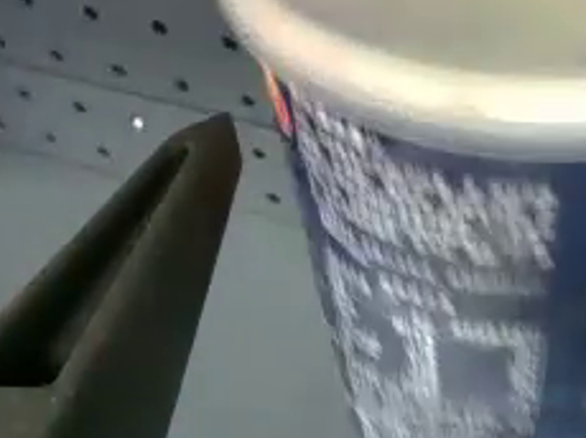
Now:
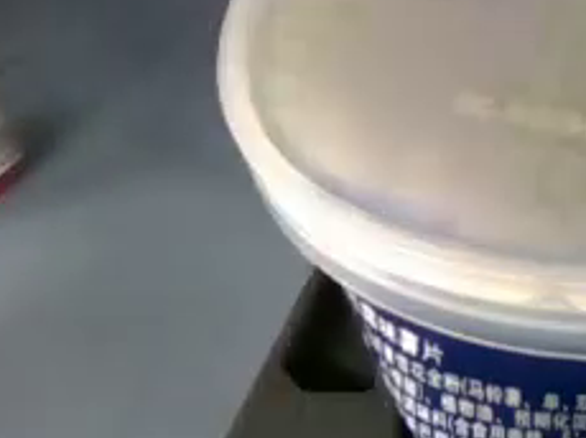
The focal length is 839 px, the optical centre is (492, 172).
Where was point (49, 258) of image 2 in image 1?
out of view
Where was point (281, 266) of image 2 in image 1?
hidden
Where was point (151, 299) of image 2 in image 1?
out of view
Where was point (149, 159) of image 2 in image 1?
out of view
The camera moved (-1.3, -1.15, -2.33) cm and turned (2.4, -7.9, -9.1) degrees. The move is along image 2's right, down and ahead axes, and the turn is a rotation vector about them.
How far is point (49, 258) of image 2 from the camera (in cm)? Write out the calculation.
Match in image 1: out of view, so can't triangulate
Depth ~ 34.3 cm
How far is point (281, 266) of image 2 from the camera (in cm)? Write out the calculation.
Match in image 1: hidden, so can't triangulate
Depth ~ 34.7 cm
